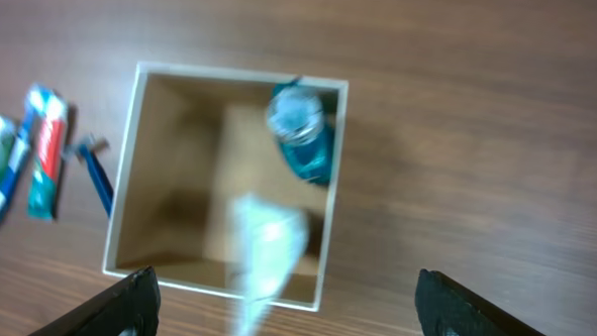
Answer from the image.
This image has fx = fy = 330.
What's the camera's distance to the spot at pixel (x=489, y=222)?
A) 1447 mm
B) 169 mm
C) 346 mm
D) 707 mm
C)
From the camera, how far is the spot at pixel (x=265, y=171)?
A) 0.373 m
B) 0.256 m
A)
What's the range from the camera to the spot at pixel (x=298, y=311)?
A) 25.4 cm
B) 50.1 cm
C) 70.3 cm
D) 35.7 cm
D)
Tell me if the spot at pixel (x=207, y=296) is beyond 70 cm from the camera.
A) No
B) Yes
A)
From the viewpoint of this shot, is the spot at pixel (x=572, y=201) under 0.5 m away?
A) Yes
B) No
A)
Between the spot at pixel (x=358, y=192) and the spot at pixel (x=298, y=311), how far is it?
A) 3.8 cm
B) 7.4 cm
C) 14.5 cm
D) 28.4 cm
C)
